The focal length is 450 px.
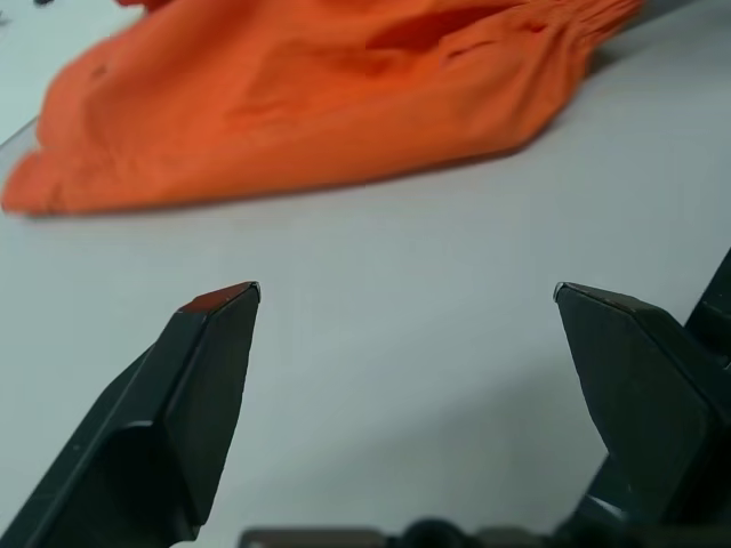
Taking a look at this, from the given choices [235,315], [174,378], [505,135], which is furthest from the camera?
[505,135]

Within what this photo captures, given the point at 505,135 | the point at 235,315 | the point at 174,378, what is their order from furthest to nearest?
1. the point at 505,135
2. the point at 235,315
3. the point at 174,378

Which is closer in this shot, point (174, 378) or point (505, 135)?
point (174, 378)

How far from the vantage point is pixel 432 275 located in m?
0.174

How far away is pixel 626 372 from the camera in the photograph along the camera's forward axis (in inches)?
2.98

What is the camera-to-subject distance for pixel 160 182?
221 millimetres

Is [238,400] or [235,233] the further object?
[235,233]

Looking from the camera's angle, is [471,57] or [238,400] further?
[471,57]

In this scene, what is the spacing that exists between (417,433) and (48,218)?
9.18 inches

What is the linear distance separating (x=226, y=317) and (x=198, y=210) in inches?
6.20

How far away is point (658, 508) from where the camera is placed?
0.225 feet

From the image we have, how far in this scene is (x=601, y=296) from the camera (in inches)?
3.44

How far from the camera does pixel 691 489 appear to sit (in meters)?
0.062

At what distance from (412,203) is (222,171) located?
0.090 metres

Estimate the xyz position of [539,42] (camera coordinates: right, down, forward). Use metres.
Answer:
(0.081, -0.108, 0.204)

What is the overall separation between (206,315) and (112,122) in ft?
0.725

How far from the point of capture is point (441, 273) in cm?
17.4

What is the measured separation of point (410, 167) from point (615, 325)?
0.134 m

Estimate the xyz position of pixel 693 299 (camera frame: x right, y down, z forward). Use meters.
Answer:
(0.110, 0.007, 0.148)

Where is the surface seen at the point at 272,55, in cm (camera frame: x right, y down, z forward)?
(-4.5, -11.1, 22.1)

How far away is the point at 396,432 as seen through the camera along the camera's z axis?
0.477ft

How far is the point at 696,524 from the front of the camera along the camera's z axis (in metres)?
0.061
